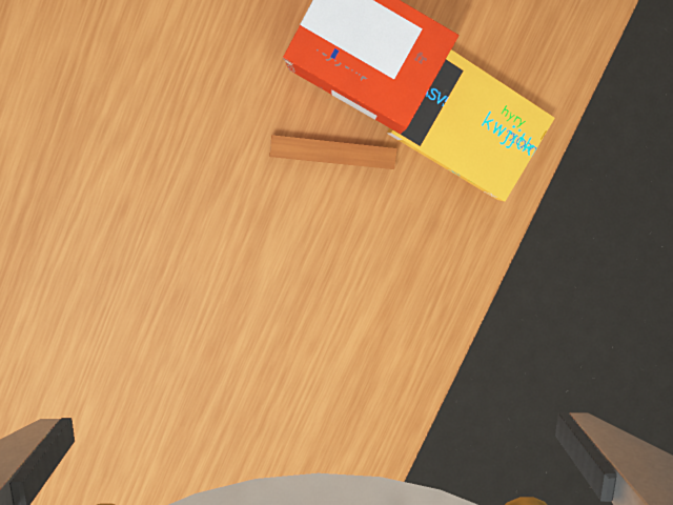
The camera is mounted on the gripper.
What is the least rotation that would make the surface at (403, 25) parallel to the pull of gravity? About 80°.
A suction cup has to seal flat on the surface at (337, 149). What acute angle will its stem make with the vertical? About 0°.
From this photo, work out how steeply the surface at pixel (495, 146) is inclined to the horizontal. About 0°.
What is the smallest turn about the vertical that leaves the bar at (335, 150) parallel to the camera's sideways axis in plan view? About 6°.
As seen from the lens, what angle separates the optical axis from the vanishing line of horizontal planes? About 76°.
